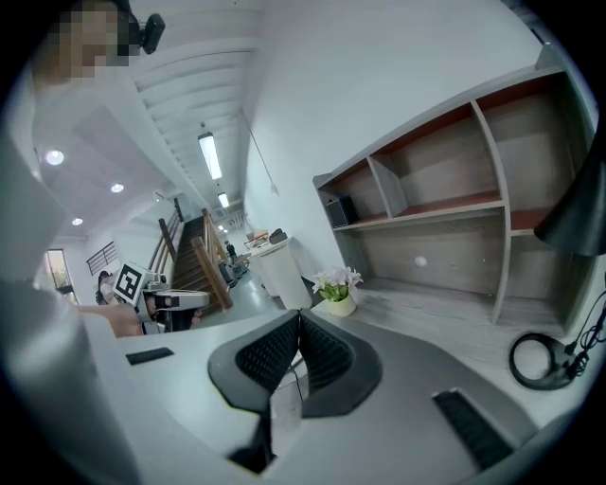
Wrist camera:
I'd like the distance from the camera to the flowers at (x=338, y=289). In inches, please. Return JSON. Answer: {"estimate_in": 22}
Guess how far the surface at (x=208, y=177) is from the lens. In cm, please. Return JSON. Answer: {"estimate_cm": 272}
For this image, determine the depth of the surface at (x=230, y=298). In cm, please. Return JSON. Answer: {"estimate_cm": 228}
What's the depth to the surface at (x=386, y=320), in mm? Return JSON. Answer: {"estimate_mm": 438}
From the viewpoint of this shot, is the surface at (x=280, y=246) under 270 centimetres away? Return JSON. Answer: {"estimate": true}
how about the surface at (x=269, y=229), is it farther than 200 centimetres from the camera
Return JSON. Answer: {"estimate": true}
